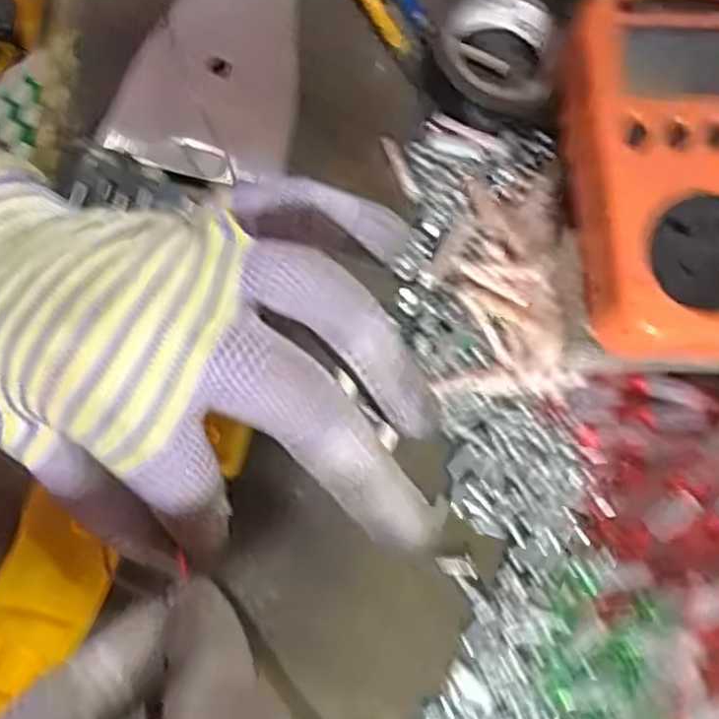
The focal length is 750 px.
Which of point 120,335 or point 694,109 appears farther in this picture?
point 694,109

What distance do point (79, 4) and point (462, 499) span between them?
265 mm

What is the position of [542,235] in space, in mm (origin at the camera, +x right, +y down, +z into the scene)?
(72, -49, 302)

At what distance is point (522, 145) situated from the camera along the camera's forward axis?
322mm

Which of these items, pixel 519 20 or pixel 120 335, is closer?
pixel 120 335

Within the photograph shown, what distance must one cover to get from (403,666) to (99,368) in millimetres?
170

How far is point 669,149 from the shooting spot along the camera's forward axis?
0.257 meters

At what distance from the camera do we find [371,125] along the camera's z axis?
316 millimetres

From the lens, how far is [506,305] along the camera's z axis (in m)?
0.298

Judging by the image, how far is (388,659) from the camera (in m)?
0.284

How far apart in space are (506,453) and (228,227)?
14.9cm

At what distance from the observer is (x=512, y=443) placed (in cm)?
29.9

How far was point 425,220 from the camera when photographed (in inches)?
12.33

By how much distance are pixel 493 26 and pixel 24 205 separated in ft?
0.719

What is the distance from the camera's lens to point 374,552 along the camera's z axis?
29.0 cm

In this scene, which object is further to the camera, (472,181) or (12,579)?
(472,181)

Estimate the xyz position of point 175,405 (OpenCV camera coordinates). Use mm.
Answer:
(-46, 12, 188)

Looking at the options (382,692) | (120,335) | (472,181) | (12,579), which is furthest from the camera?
(472,181)

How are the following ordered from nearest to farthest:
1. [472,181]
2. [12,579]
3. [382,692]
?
[12,579] < [382,692] < [472,181]

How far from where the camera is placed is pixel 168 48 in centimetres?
29.5

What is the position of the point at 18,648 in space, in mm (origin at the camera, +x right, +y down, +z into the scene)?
(-115, 98, 251)

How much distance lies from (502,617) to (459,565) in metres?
0.024

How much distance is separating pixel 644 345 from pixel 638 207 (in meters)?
0.046
